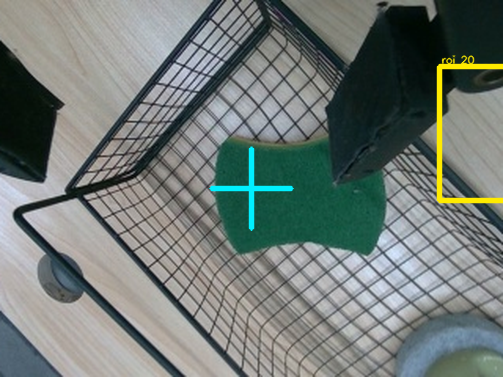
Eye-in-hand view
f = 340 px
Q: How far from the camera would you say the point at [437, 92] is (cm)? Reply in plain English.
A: The camera is 6.4 centimetres from the point at [437, 92].
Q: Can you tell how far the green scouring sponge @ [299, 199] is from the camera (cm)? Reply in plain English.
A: Roughly 20.3 centimetres from the viewpoint.
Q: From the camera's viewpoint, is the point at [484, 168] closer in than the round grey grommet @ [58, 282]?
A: yes
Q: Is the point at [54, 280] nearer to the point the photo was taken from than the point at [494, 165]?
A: no
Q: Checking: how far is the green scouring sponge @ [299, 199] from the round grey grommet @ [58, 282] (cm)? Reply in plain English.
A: Best guess: 23.4 centimetres.
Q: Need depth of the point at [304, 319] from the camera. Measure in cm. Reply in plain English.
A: That's 25.6 centimetres.
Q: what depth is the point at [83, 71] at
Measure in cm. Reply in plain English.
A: Maybe 24.5 centimetres.
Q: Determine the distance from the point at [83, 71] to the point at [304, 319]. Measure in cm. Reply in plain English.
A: 24.7 centimetres
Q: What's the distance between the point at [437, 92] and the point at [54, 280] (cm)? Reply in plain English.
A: I'd say 32.8 centimetres.
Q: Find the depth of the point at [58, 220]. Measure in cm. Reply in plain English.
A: Its depth is about 27.8 centimetres.
